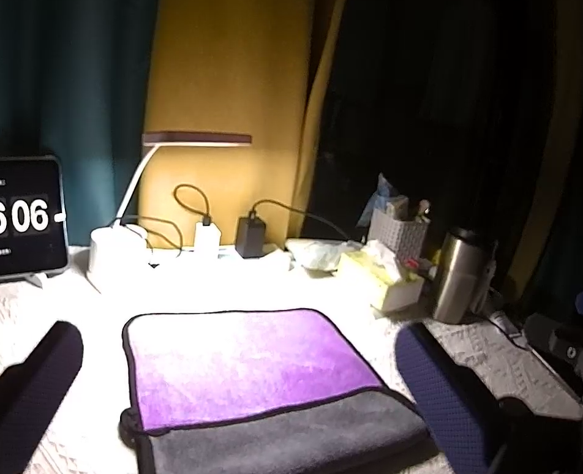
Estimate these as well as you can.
1. Compare the point at (x=264, y=348) with the point at (x=555, y=262): which one is closer to the camera?
point at (x=264, y=348)
2. Compare the point at (x=283, y=269) with the point at (x=71, y=406): which one is closer to the camera?
point at (x=71, y=406)
3. Compare the point at (x=358, y=297) with the point at (x=37, y=126): which one is closer to the camera?
point at (x=37, y=126)
4. How far apart, point to point, are the point at (x=264, y=348) and the point at (x=71, y=406) (meters)? Digits only.
0.255
